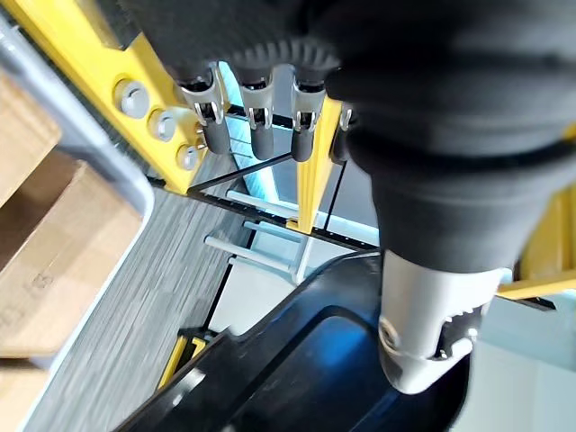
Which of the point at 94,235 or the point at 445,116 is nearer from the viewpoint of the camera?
the point at 445,116

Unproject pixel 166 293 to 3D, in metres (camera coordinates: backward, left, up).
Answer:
(-1.395, 0.669, -0.360)

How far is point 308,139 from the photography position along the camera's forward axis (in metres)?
0.177

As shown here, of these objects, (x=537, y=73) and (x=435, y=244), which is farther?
(x=435, y=244)

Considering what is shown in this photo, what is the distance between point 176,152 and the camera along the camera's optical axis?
0.805 metres

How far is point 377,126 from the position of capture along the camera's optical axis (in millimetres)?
71

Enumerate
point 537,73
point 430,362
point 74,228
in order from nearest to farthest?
point 537,73 → point 430,362 → point 74,228

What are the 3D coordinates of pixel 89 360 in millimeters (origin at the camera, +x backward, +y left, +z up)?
(-1007, 770, -509)

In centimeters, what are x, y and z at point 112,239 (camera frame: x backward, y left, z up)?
(-31.5, 21.3, -1.8)

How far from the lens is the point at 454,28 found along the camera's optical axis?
0.162ft

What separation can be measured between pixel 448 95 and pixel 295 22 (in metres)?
0.043

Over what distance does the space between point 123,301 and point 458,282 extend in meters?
1.287

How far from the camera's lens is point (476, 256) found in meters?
0.076

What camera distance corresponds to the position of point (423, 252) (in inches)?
3.16

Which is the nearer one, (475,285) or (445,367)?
(475,285)

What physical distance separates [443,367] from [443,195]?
0.304 ft

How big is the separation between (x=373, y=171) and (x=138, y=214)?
357 mm

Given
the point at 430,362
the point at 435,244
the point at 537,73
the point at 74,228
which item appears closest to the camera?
the point at 537,73

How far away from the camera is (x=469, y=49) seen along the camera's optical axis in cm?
5.0

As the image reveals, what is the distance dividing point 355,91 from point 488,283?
7.2cm

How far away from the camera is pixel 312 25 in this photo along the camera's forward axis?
0.066 meters

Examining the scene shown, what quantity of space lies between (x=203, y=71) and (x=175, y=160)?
0.785 m

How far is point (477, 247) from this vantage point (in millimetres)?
74
